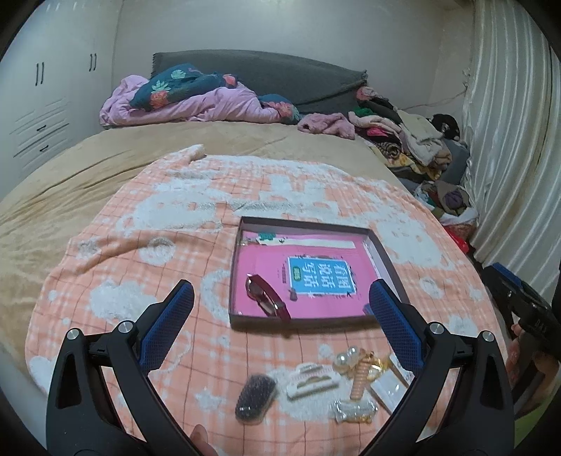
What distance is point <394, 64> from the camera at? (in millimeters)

about 1584 mm

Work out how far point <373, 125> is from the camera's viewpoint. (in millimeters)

about 1472 mm

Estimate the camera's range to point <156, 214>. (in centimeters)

about 45.2 cm

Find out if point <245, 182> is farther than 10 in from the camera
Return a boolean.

true

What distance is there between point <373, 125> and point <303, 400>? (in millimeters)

about 1764 mm

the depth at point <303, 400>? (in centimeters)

about 21.2 cm

